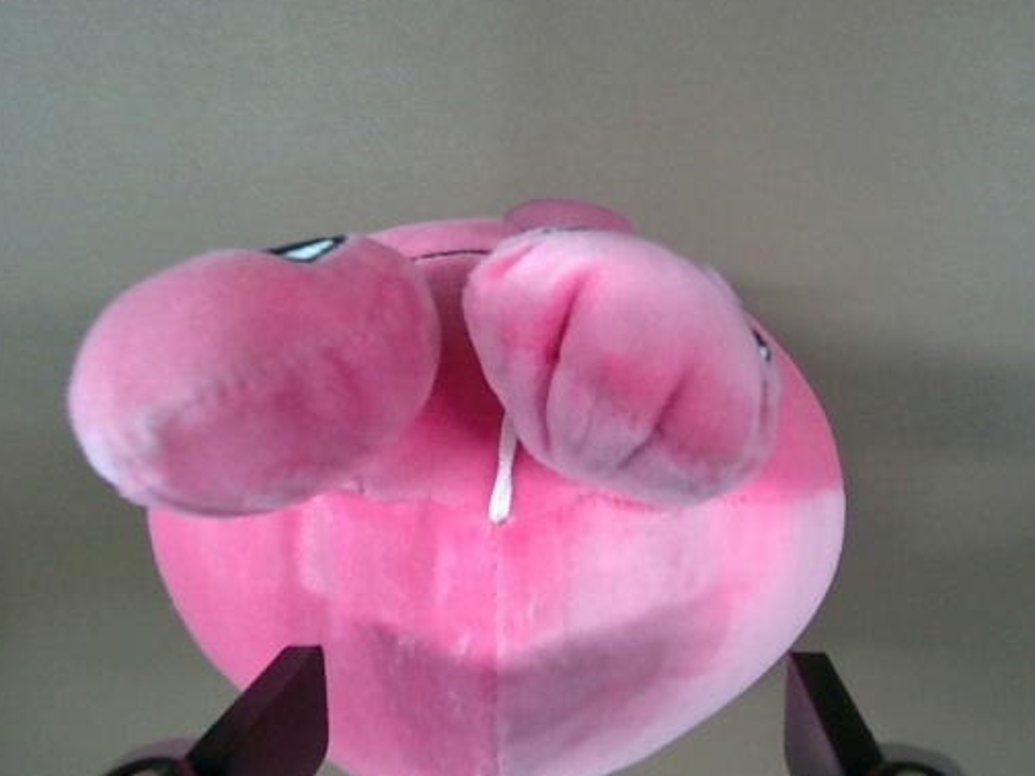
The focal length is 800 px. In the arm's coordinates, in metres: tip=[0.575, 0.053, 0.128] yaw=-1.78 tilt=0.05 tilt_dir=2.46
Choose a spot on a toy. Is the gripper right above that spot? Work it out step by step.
Toy: pixel (504, 460)
Going straight down, the gripper lands at: (564, 672)
Error right in the image ~ -0.009 m
Error up in the image ~ 0.048 m
Image right, in the arm's axes = (cos(yaw), sin(yaw)) = (cos(-1.78), sin(-1.78)) = (-0.208, -0.978)
Image up, in the arm's axes = (-sin(yaw), cos(yaw)) = (0.978, -0.208)
Move = error right * image right + error up * image up = -0.009 * (-0.208, -0.978) + 0.048 * (0.978, -0.208) = (0.049, -0.001) m
Goal = tip + move = (0.575, 0.053) + (0.049, -0.001) = (0.624, 0.052) m
Length of the move = sqrt(0.049**2 + (-0.001)**2) = 0.049 m
Lined up (within 0.02 m)? 0.049 >= 0.02, so no
